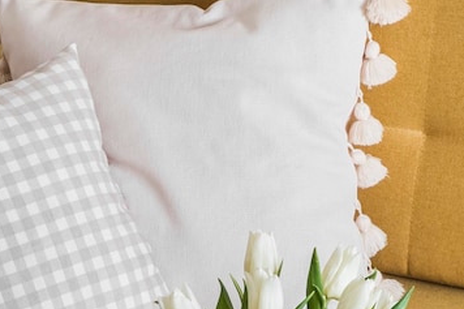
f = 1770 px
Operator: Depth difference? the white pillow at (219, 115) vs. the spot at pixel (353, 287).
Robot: 2.2 feet
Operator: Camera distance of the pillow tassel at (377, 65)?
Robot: 7.0 feet
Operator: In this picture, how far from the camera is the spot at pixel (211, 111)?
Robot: 6.8 feet
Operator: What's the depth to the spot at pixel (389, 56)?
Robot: 7.1 feet
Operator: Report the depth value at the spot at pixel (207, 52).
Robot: 6.8 feet
